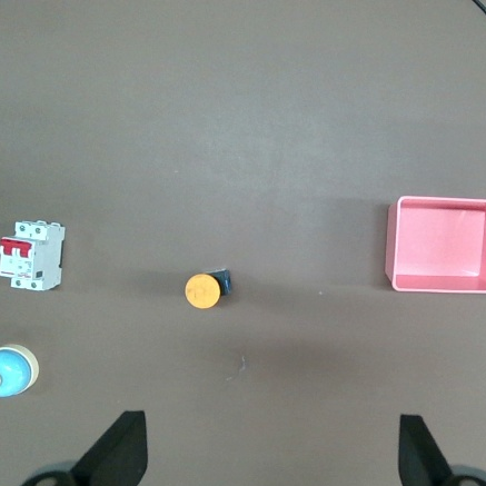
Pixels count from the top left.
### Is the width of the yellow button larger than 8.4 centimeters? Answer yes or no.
No

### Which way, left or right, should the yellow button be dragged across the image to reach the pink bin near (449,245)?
Right

